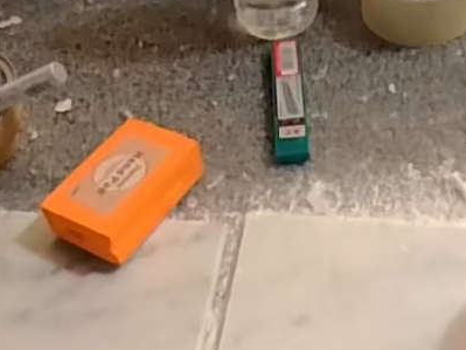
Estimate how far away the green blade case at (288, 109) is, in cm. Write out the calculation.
Edge pixels: (284, 40), (291, 164)
Real size: about 9.1 cm
Apparent size = sqrt((291 - 284)^2 + (164 - 40)^2) = 124 px
Focal length: about 740 px
Distance from the camera = focal length * real size / apparent size = 740 * 9.1 / 124 = 54.3 cm
